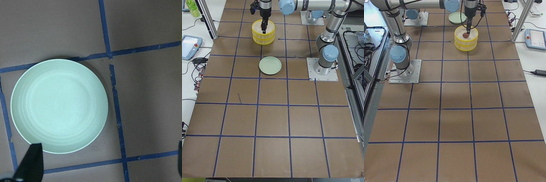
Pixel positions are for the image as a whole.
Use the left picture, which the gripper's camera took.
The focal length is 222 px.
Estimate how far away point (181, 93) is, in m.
0.490
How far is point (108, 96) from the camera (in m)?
0.489
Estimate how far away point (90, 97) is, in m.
0.482
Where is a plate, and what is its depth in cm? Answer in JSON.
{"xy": [59, 105], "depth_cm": 48.7}
